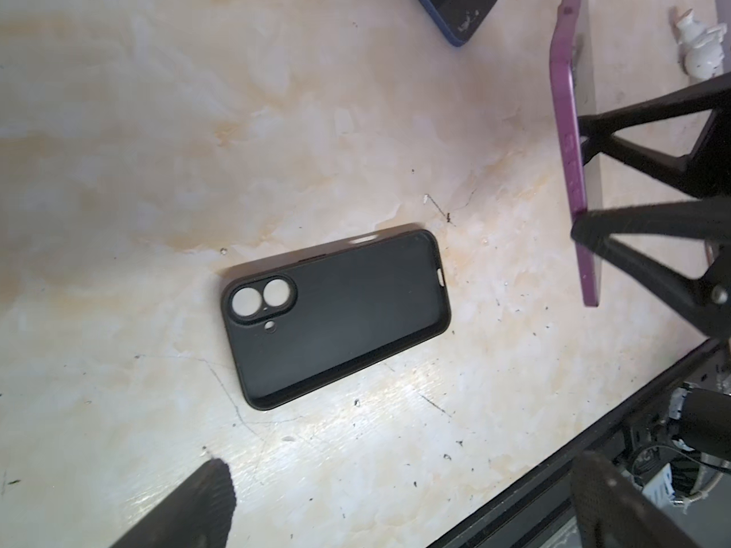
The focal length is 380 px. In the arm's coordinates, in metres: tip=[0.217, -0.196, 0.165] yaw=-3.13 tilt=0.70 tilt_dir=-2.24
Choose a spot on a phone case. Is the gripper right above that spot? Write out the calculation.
Phone case: at (334, 316)
Spot straight below the gripper: (275, 370)
Offset right in the picture ≈ 0.037 m
Offset up in the picture ≈ 0.029 m
Picture right, in the arm's axes = (cos(yaw), sin(yaw)) = (cos(-3.13), sin(-3.13)) = (-1.000, -0.012)
Picture up, in the arm's axes = (-sin(yaw), cos(yaw)) = (0.012, -1.000)
Move = offset right × picture right + offset up × picture up = 0.037 × (-1.000, -0.012) + 0.029 × (0.012, -1.000) = (-0.037, -0.029) m
New position = tip + move = (0.217, -0.196) + (-0.037, -0.029) = (0.180, -0.225) m
Distance to move = √((-0.037)² + (-0.029)²) = 0.047 m
Lined up (within 0.02 m)? 0.047 ≥ 0.02, so no
